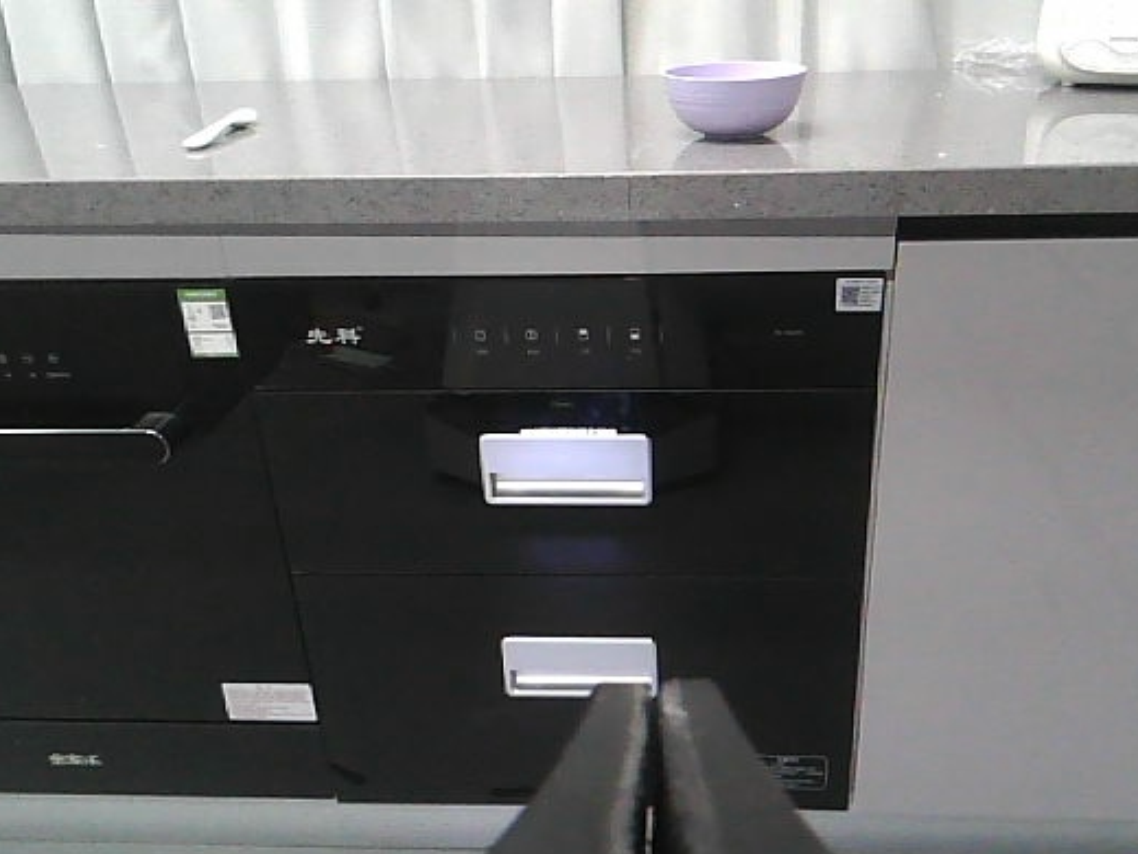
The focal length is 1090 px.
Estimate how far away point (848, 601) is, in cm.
110.5
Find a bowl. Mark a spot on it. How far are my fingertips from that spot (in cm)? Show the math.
Where the fingertips would meet: pixel (655, 766), depth ≈ 12.0 cm
Bowl: pixel (725, 99), depth ≈ 96.9 cm
Forward = object depth − fingertip depth = 96.9 − 12.0 = 84.9 cm
Right of the fingertips ≈ 6.3 cm
Down from the fingertips ≈ -38.1 cm
Straight-line distance = √(forward² + right² + down²) = √(84.9² + 6.3² + (-38.1)²) = 93.3 cm
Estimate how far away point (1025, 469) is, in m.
1.02
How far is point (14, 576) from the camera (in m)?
1.14
